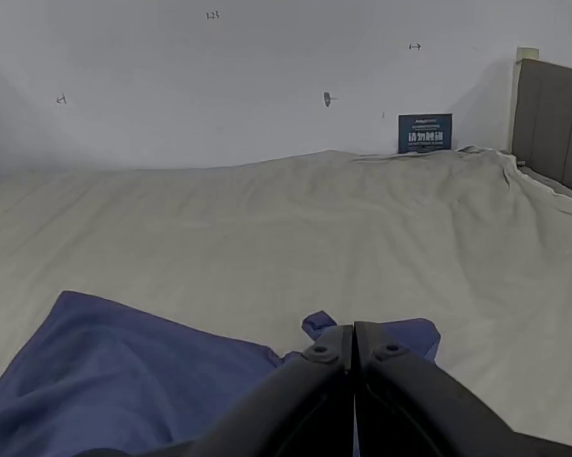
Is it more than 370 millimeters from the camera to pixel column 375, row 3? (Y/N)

Y.

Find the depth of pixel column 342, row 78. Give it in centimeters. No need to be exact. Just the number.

102

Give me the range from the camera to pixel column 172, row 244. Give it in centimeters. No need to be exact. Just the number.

74

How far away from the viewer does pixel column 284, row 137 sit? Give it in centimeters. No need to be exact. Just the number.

114

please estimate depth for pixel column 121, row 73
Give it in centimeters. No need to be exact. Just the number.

109

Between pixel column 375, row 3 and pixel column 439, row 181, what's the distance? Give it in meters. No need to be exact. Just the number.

0.56

